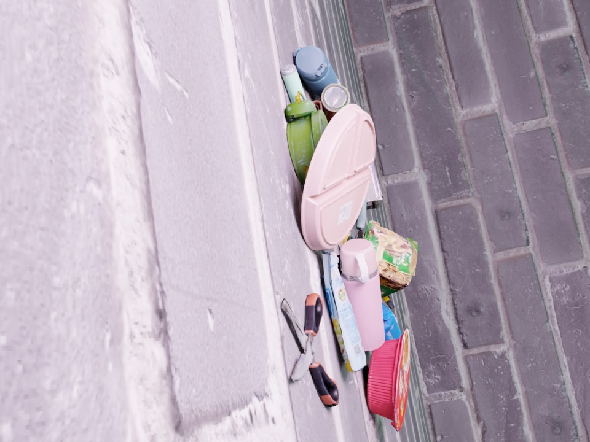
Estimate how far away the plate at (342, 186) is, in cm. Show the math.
Edges: (356, 104), (319, 251)
Actual size across the line of sight ~ 23.0 cm
Apparent size = sqrt((356 - 319)**2 + (251 - 104)**2) = 152 px
Focal length ~ 560 px
Depth = focal length * actual size / apparent size = 560 * 23.0 / 152 = 84.7 cm
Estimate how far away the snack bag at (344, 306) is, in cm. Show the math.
Edges: (324, 251), (357, 371)
Actual size across the line of sight ~ 19.9 cm
Apparent size = sqrt((357 - 324)**2 + (371 - 251)**2) = 124 px
Depth = focal length * actual size / apparent size = 560 * 19.9 / 124 = 89.9 cm
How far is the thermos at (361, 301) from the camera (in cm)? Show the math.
Edges: (355, 238), (370, 351)
Actual size across the line of sight ~ 19.6 cm
Apparent size = sqrt((370 - 355)**2 + (351 - 238)**2) = 114 px
Depth = focal length * actual size / apparent size = 560 * 19.6 / 114 = 96.3 cm
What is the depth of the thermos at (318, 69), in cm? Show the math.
Edges: (296, 50), (320, 96)
Actual size across the line of sight ~ 10.5 cm
Apparent size = sqrt((320 - 296)**2 + (96 - 50)**2) = 52 px
Depth = focal length * actual size / apparent size = 560 * 10.5 / 52 = 113.1 cm
